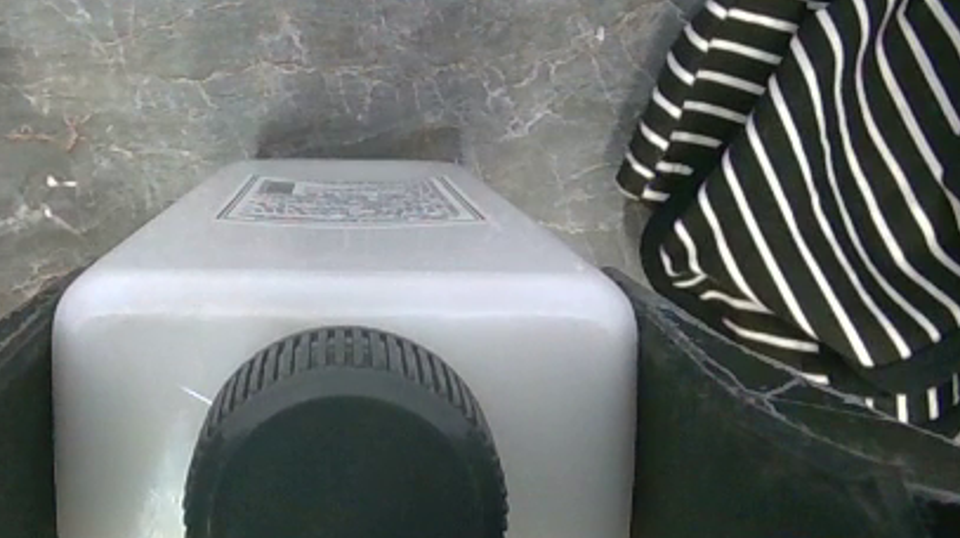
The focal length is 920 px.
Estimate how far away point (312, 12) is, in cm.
27.8
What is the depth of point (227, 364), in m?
0.112
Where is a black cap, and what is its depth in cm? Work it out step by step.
Location: (345, 484)
Edges: (187, 494), (503, 494)
Size in the image = 503 - 187 = 316 px
True size ≈ 3.3 cm
Depth = focal length · true size / size in the image = 920 · 3.3 / 316 = 9.6 cm
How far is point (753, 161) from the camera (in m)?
0.247
